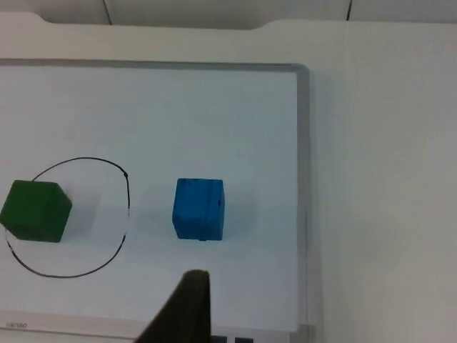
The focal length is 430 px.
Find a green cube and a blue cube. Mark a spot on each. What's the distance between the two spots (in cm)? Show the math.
Green cube: at (35, 211), depth ≈ 45.5 cm
Blue cube: at (198, 208), depth ≈ 44.0 cm
Gap across the image ≈ 17.0 cm
Depth gap = 45.5 - 44.0 = 1.5 cm
Straight-line distance = sqrt(gap across the image^2 + depth gap^2) = sqrt(17.0^2 + 1.5^2) = 17.1 cm
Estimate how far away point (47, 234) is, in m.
0.468
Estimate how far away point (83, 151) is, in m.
0.557
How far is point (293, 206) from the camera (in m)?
0.494
